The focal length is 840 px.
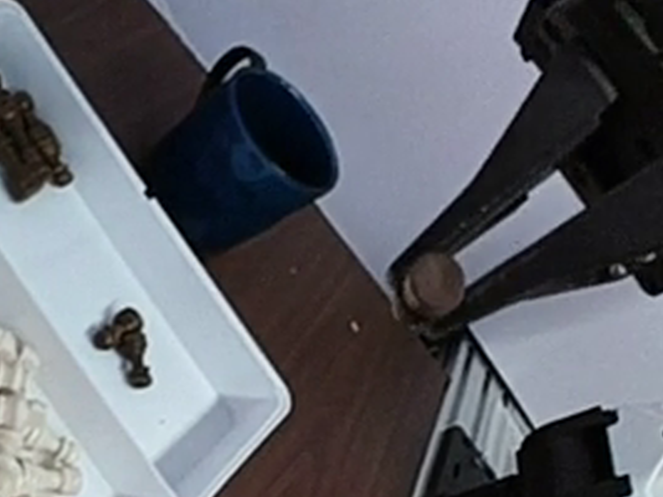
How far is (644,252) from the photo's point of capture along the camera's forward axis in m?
0.21

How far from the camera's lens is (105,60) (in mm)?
530

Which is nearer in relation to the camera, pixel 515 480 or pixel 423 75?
pixel 515 480

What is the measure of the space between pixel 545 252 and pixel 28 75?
0.32 m

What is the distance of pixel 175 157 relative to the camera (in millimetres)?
489

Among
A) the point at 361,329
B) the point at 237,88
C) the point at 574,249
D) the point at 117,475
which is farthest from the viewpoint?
the point at 361,329

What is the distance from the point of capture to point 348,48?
0.65m

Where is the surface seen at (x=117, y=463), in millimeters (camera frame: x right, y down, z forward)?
(-96, 97, 361)

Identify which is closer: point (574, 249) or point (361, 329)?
point (574, 249)

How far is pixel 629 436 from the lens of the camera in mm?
477

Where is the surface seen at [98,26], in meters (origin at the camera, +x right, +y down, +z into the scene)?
(-0.156, -0.154, 0.544)

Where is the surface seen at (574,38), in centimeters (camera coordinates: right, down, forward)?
(6.7, -5.6, 21.6)

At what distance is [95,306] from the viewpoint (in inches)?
16.36

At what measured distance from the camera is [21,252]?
0.39 metres

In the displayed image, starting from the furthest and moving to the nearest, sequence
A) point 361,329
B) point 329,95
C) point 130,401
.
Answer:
1. point 329,95
2. point 361,329
3. point 130,401

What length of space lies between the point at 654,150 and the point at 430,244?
0.07 metres

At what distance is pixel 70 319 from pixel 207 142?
13.4cm

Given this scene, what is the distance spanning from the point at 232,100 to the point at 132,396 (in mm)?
171

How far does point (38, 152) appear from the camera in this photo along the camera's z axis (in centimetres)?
41.9

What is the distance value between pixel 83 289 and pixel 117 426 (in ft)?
0.29

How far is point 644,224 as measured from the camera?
0.21 m

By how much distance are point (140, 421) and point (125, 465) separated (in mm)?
44
